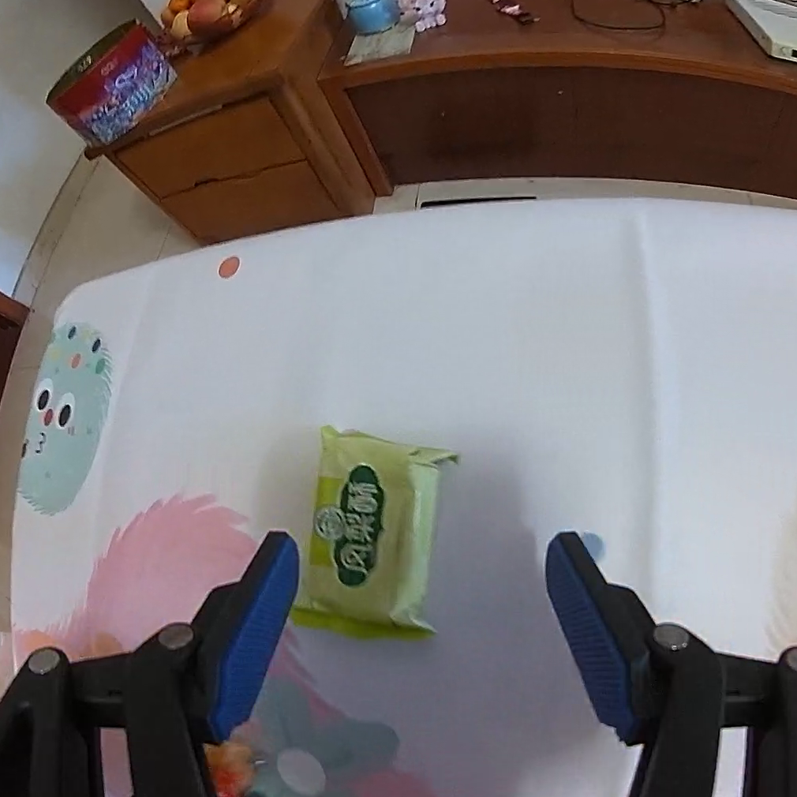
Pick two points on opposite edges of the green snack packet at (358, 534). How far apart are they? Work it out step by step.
Actual size ≈ 3.9 cm
Edges: (313, 527), (431, 546)
Size in the image = √((431 - 313)² + (546 - 527)²) = 120 px
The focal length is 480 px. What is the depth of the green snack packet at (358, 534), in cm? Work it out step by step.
Distance from the camera = focal length · actual size / size in the image = 480 · 3.9 / 120 = 15.6 cm
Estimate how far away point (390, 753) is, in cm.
13.9
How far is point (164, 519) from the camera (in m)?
0.187
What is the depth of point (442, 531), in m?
0.157
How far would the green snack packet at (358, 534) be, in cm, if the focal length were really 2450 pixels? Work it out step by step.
Distance from the camera = focal length · actual size / size in the image = 2450 · 3.9 / 120 = 79.6 cm
